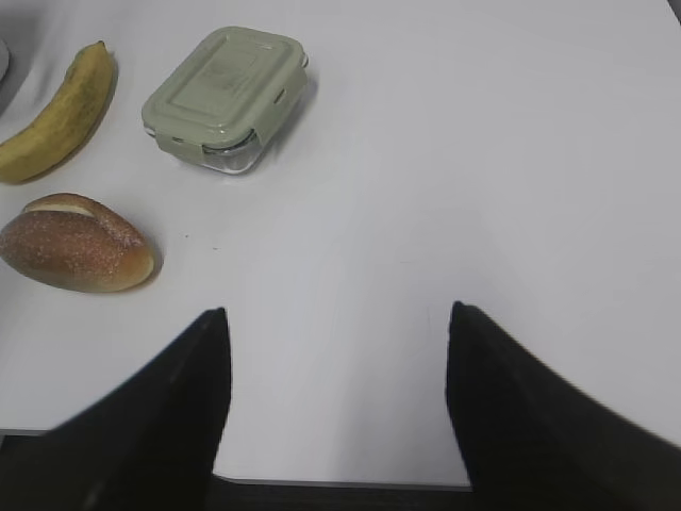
Q: In metres, what are the coordinates of the bread in a camera-aligned frame (x right, y up, z forward) whose origin is the gripper's fingertip point?
A: (-0.185, 0.021, 0.234)
Q: Relative to the gripper's fingertips, what are the x, y and z of the banana? Camera axes x right, y up, z forward; units metres.
A: (-0.246, 0.127, 0.349)
